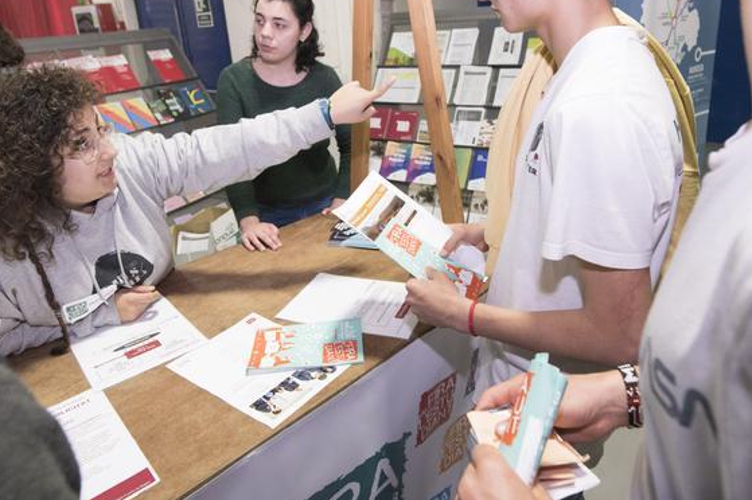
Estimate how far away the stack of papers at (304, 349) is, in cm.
130.2
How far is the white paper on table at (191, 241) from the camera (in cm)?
247.7
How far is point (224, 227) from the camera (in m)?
2.412
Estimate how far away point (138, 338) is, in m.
1.349
